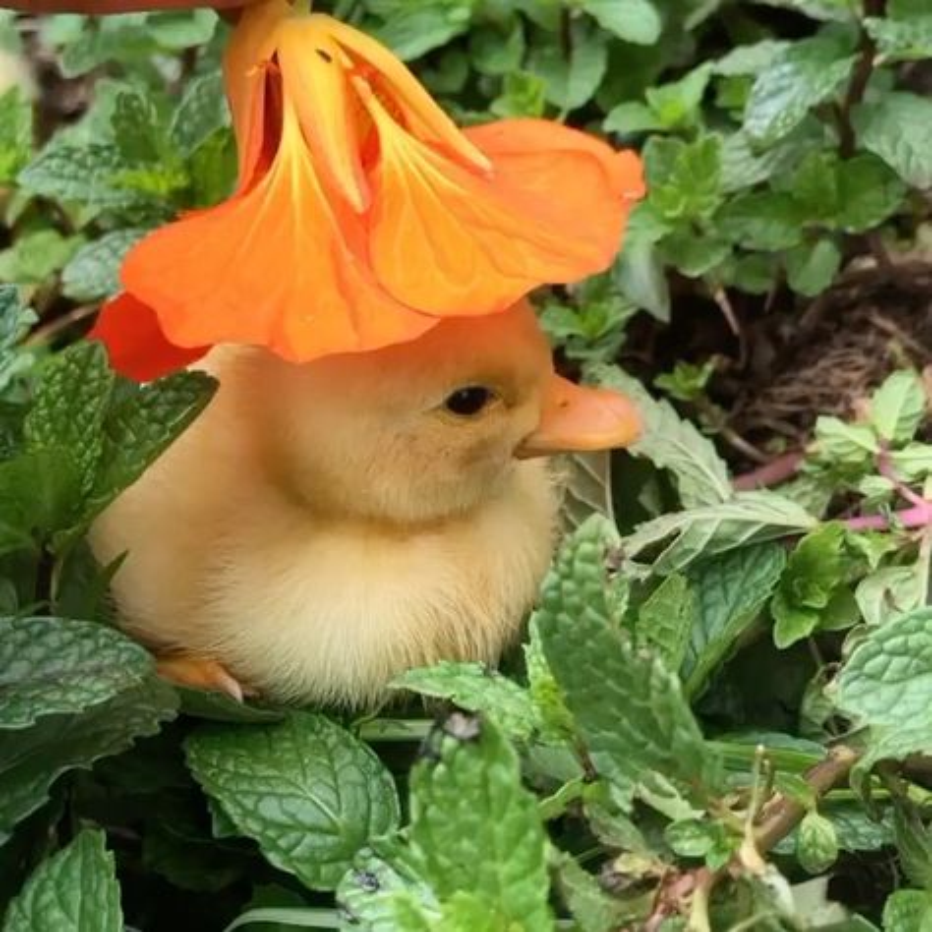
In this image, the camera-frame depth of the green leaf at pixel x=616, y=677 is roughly 30.9 cm.
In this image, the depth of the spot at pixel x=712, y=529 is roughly 37.5 cm.
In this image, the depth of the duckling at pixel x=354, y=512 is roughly 36.5 cm.
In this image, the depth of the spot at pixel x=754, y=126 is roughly 41.7 cm.
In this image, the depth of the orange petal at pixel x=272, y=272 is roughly 33.8 cm.
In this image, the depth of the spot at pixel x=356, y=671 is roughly 36.8 cm.
